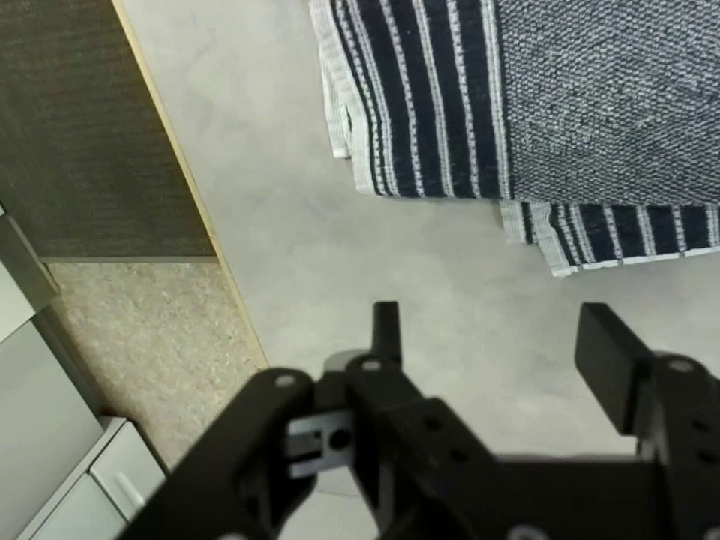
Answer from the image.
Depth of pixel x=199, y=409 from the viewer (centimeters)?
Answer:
Around 216.9cm.
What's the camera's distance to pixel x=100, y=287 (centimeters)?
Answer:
Around 194.0cm.
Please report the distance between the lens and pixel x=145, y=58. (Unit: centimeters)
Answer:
Pixel x=145, y=58 sits about 42.7cm away.
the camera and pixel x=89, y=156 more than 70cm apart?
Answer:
Yes
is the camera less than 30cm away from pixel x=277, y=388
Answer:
Yes
